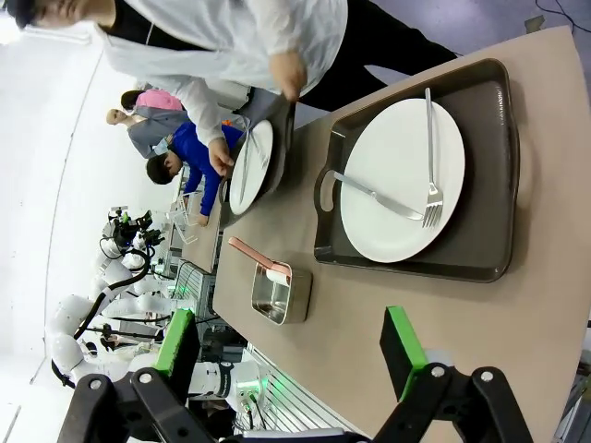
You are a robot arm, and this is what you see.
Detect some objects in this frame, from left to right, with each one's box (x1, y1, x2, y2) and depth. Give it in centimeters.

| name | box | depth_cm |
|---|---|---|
| pink handled brush | [228, 237, 291, 286] | 69.8 |
| white plate | [229, 120, 273, 215] | 85.3 |
| rectangular metal container | [252, 263, 312, 325] | 76.7 |
| silver knife | [333, 172, 423, 221] | 48.7 |
| white plate | [341, 99, 465, 262] | 52.8 |
| silver fork | [423, 88, 443, 228] | 42.5 |

